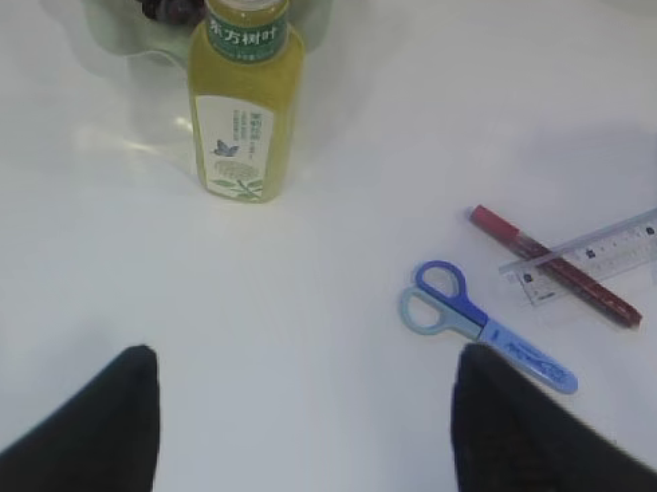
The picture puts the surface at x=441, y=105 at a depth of 51.0 cm.
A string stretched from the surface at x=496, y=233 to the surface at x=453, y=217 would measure 3.1 cm.
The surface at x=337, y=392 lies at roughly 42.1 cm from the camera.
